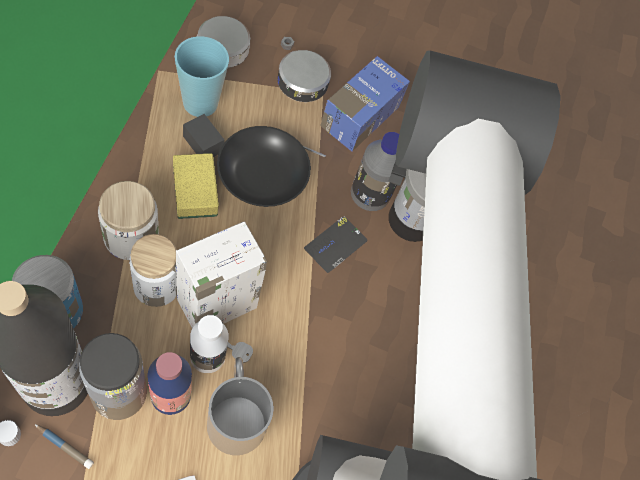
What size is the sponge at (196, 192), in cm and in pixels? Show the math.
True span ≈ 9.6 cm
Opposite edges: (193, 154), (198, 217)
Apparent span = √((198 − 193)² + (217 − 154)²) = 63 px
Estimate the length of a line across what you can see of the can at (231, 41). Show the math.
True span ≈ 8.8 cm
Opposite edges: (210, 18), (246, 57)
Apparent span = √((246 − 210)² + (57 − 18)²) = 53 px
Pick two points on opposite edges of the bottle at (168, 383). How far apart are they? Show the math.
True span ≈ 5.1 cm
Opposite edges: (148, 383), (191, 383)
Apparent span = 191 − 148 = 43 px
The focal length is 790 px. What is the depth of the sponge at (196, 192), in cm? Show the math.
Distance = focal length × true span ÷ apparent span = 790 × 9.6 ÷ 63 = 120.4 cm
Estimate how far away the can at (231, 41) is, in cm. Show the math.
Distance = focal length × true span ÷ apparent span = 790 × 8.8 ÷ 53 = 131.2 cm
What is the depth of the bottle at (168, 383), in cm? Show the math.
Distance = focal length × true span ÷ apparent span = 790 × 5.1 ÷ 43 = 93.7 cm
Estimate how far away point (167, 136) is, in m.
1.219
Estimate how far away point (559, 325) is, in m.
1.182
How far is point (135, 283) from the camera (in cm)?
104.5
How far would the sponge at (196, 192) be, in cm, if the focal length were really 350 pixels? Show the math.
Distance = focal length × true span ÷ apparent span = 350 × 9.6 ÷ 63 = 53.3 cm
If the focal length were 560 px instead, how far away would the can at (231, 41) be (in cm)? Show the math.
Distance = focal length × true span ÷ apparent span = 560 × 8.8 ÷ 53 = 93.0 cm
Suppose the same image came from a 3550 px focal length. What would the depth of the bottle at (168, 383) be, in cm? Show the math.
Distance = focal length × true span ÷ apparent span = 3550 × 5.1 ÷ 43 = 421.0 cm
